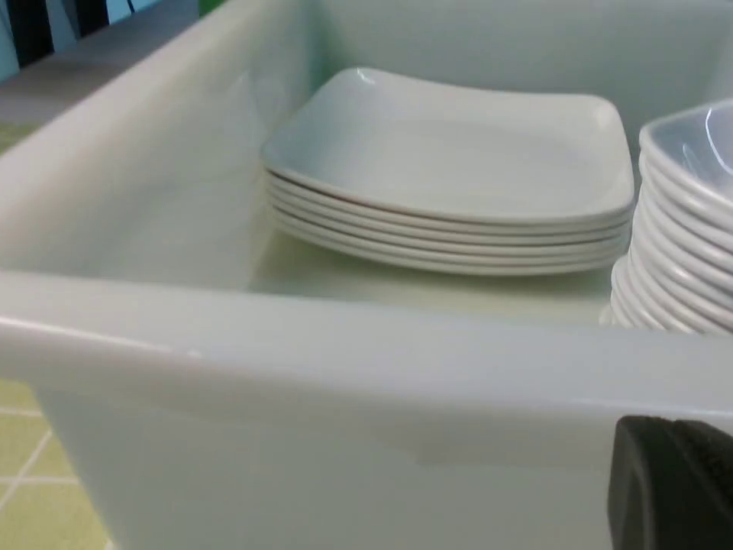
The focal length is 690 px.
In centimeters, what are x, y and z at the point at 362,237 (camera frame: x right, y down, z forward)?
(-0.2, -2.2, 39.9)

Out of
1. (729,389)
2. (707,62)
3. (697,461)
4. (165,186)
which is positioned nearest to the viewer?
(697,461)

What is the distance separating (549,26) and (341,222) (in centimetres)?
28.6

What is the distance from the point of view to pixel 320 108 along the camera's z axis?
0.513 metres

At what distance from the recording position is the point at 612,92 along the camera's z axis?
22.65 inches

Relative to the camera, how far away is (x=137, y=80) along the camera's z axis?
31.0 centimetres

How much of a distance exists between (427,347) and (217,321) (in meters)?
0.047

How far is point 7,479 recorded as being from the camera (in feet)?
0.972

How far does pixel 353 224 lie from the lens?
15.61 inches

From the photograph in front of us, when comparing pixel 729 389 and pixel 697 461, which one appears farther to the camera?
pixel 729 389

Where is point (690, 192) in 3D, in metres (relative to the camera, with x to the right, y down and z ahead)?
(0.106, -0.027, 0.221)

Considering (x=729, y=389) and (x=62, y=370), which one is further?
(x=62, y=370)

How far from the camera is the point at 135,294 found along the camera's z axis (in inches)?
6.54

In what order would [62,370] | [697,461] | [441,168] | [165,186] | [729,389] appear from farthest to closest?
[441,168]
[165,186]
[62,370]
[729,389]
[697,461]

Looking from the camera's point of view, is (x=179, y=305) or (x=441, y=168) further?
(x=441, y=168)

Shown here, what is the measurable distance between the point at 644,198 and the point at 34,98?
62.9 centimetres

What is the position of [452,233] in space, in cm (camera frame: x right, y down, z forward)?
(4.9, -2.4, 38.7)

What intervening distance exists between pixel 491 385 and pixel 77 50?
0.839m

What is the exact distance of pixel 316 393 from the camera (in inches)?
5.59

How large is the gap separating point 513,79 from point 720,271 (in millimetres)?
402

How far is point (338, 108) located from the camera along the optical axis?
527 millimetres

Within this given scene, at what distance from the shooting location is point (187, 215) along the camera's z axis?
0.322 m

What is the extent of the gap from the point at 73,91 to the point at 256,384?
2.191ft
